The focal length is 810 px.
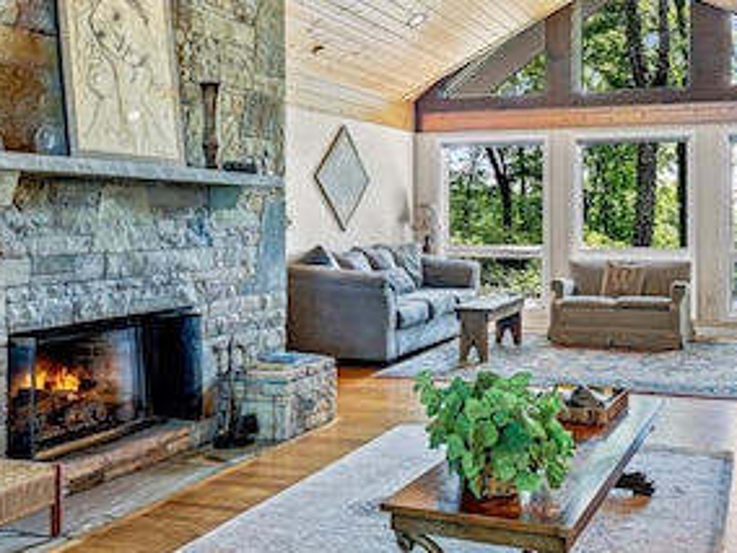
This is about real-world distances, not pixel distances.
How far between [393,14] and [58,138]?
4.02m

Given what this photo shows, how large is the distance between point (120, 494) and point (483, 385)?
7.16 feet

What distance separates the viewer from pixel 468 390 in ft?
7.59

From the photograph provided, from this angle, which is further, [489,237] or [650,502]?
[489,237]

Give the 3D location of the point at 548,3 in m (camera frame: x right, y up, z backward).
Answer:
(1.89, 2.84, -8.09)

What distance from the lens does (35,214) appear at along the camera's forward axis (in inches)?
149

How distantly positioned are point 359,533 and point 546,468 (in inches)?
49.6

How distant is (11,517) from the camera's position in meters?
3.27

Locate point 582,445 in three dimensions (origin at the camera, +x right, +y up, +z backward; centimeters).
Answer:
(78, -61, -286)

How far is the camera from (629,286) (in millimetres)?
7579

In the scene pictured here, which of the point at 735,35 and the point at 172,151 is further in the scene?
the point at 735,35

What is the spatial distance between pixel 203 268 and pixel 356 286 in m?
2.27

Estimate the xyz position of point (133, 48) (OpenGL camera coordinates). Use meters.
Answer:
(-1.10, 1.12, -4.16)

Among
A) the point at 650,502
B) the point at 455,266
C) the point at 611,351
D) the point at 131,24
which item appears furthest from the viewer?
the point at 455,266

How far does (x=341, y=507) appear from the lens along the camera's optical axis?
3.60 metres

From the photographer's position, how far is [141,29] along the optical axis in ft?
13.8

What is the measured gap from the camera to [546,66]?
28.5ft

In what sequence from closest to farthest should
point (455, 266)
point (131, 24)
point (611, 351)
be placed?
point (131, 24) → point (611, 351) → point (455, 266)

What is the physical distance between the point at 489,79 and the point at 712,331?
12.3ft

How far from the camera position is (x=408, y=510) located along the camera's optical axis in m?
2.28

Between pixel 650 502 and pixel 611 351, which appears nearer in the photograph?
pixel 650 502

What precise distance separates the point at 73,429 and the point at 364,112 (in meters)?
5.15

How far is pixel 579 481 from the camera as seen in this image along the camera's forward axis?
2431 mm
